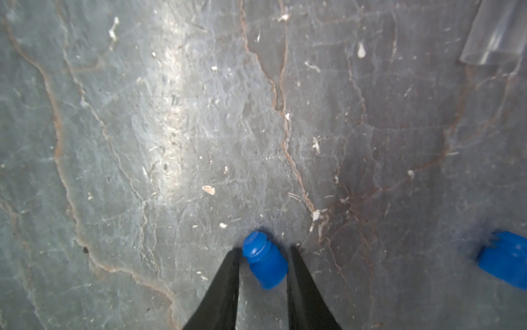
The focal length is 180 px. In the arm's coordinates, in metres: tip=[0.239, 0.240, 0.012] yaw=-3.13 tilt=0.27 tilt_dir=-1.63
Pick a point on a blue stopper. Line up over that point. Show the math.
Blue stopper: pixel (265, 261)
Going straight down, the gripper lands at: (260, 265)
Offset right in the image: about 0.002 m
Offset up in the image: about 0.007 m
Image right, in the arm's axes = (cos(yaw), sin(yaw)) = (cos(-3.13), sin(-3.13)) = (-1.000, -0.012)
Image up, in the arm's axes = (-sin(yaw), cos(yaw)) = (0.012, -1.000)
Move = offset right * image right + offset up * image up = 0.002 * (-1.000, -0.012) + 0.007 * (0.012, -1.000) = (-0.002, -0.007) m
Target = tip + move = (0.239, 0.240) + (-0.002, -0.007) = (0.237, 0.233) m
Length of the move = sqrt((-0.002)^2 + (-0.007)^2) = 0.007 m
Lined up before moving (within 0.02 m)? 0.007 < 0.02, so yes
